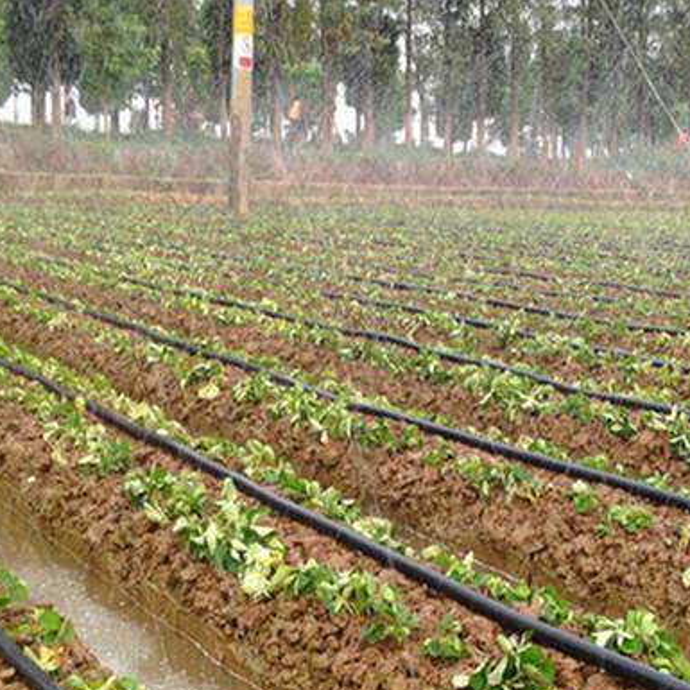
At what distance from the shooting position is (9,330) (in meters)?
13.1

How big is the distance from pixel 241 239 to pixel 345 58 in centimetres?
2993

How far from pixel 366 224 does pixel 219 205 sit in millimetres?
6069

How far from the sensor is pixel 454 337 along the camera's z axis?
39.5ft

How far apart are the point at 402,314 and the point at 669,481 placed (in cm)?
569

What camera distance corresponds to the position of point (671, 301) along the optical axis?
1508 cm

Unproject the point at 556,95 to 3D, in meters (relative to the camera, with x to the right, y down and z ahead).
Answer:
(9.84, -11.53, 59.86)

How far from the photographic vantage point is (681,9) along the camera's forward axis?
184 ft

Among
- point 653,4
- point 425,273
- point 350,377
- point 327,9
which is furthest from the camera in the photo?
point 653,4

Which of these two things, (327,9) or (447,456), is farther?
(327,9)

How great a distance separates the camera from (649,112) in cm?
6139

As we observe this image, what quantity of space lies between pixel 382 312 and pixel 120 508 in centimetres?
650

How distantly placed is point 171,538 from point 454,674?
2.25m

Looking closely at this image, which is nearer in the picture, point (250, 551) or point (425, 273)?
point (250, 551)

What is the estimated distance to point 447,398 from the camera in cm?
976

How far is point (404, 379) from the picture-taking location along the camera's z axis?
10329mm

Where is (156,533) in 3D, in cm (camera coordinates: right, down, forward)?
(-100, 100, 678)

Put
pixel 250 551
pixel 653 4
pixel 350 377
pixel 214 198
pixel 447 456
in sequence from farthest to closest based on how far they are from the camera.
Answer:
pixel 653 4 → pixel 214 198 → pixel 350 377 → pixel 447 456 → pixel 250 551

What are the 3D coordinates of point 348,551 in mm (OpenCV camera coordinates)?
(18, 1006, 6177)

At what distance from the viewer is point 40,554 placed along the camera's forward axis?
7.24 metres

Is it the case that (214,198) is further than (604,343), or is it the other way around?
(214,198)

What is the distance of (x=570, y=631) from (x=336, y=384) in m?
4.92

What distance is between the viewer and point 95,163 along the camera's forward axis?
3648 cm
